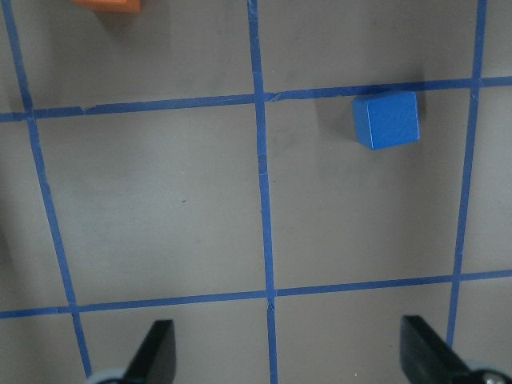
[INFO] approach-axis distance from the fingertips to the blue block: 21.5 cm.
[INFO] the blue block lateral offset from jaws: 11.3 cm to the right.
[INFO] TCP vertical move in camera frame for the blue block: Up.
